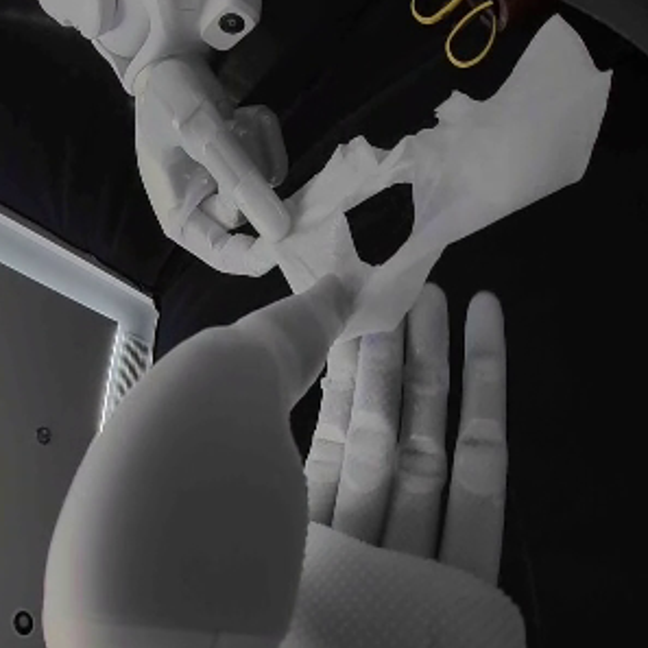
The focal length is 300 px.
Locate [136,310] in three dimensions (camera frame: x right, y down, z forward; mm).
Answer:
(-970, -82, 1345)

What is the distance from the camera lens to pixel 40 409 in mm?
756

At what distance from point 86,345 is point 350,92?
4.506ft

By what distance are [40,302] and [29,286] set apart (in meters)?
0.08

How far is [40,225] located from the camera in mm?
996

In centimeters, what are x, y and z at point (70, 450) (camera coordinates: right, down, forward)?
(-95.1, 35.8, 79.9)

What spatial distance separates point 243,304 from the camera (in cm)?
97.6

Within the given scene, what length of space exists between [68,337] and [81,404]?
26.7 cm

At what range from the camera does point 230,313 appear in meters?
1.01

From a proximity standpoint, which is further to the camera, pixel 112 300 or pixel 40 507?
pixel 112 300

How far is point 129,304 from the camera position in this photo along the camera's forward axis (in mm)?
1328

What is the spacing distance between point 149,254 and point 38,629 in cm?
143.9

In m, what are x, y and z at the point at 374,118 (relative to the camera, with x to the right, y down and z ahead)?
(0.182, -0.551, 0.929)

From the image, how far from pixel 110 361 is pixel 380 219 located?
1213mm

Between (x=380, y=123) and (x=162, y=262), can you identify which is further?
(x=162, y=262)

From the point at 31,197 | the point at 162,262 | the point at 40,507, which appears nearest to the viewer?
the point at 40,507

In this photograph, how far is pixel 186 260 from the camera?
4.518 feet

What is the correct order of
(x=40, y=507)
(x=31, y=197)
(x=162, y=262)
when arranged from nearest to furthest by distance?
(x=40, y=507), (x=31, y=197), (x=162, y=262)

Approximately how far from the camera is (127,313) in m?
1.29

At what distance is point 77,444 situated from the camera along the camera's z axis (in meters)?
0.83

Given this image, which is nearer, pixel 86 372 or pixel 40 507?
pixel 40 507

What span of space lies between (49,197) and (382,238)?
1427mm

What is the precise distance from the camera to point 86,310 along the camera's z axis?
3.588 ft
